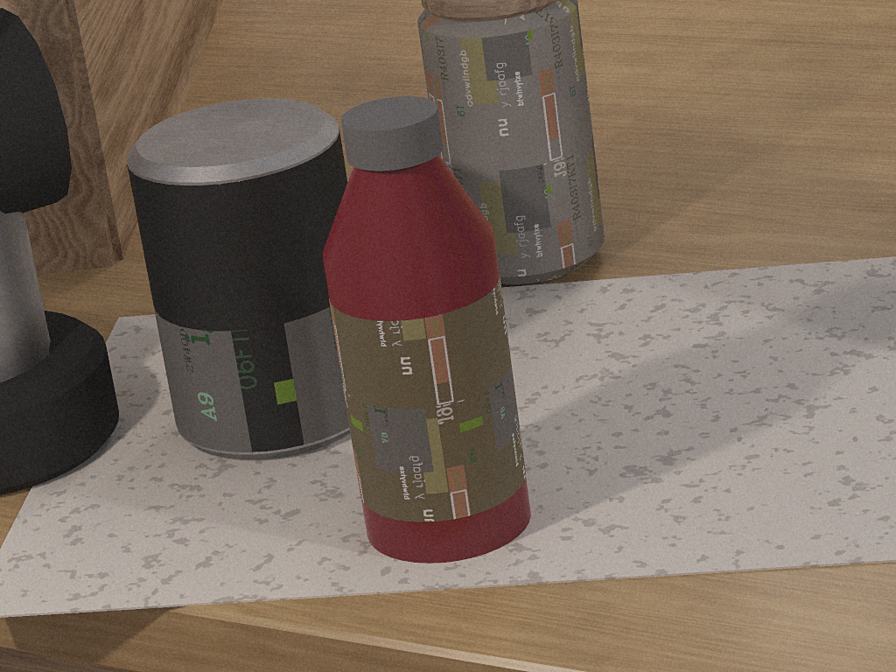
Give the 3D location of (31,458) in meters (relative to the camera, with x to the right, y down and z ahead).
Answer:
(-0.145, 0.043, 0.964)

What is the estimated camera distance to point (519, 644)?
831mm

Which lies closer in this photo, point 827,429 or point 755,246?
point 827,429

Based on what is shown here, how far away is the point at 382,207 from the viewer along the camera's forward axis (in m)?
0.844

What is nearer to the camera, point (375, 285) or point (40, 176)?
point (375, 285)

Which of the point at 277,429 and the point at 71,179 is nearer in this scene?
the point at 277,429

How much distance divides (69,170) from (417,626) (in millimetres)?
217

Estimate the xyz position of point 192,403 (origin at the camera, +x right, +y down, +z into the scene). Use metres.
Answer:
(-0.089, 0.024, 0.967)

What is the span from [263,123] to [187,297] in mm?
66

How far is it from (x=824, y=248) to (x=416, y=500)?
270 millimetres

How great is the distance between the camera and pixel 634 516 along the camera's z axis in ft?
2.934

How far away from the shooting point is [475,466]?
87.2 cm

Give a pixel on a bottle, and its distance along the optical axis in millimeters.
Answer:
[423, 345], 852 millimeters

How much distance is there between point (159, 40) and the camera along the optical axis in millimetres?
1297

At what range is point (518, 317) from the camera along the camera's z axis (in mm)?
1053

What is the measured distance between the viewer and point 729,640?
81.8cm

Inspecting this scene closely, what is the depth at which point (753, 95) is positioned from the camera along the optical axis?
1.247 meters

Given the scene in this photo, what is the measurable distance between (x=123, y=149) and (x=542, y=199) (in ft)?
0.713
